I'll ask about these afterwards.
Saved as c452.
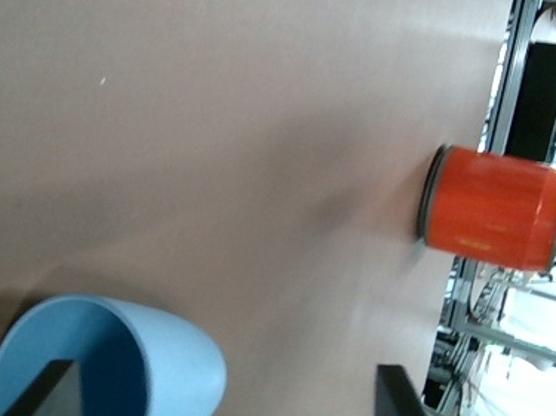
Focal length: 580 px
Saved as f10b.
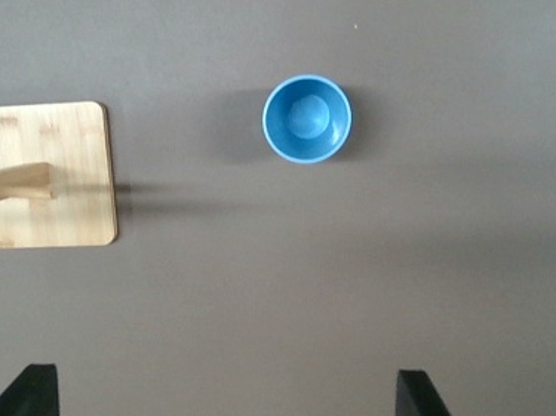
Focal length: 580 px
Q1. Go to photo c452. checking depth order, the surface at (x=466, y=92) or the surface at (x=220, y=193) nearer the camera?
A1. The surface at (x=220, y=193).

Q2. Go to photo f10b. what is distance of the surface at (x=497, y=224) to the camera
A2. ~24.8 in.

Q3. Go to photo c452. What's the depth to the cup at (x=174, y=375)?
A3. ~10.7 in.

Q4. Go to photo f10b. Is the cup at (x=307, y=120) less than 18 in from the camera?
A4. No.

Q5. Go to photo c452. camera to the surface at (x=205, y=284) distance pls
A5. ~15.1 in.

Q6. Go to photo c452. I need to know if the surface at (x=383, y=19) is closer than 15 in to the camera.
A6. No.

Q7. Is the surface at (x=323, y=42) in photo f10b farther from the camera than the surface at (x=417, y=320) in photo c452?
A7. No.

